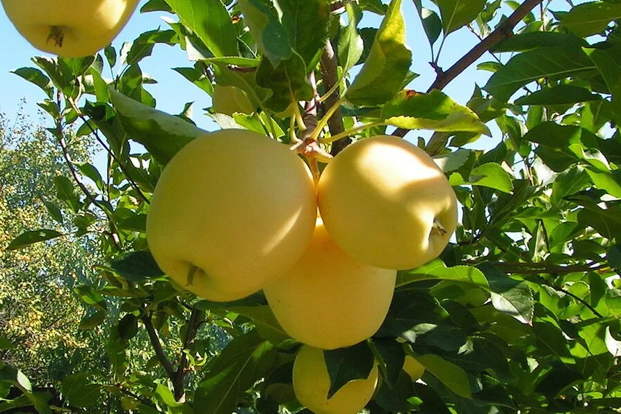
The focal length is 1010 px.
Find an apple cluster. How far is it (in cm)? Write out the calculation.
Location: (302, 236)
Edge pixels: (149, 206), (435, 256)
Span in pixels = √((435 − 149)² + (256 − 206)²) = 290 px
Actual span ≈ 12.6 cm
Depth = focal length × actual span ÷ span in pixels = 1010 × 12.6 ÷ 290 = 43.9 cm
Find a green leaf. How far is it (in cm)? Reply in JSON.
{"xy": [384, 61], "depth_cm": 50.6}
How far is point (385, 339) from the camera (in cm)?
57.9
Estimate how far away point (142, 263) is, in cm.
57.1
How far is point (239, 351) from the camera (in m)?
0.659
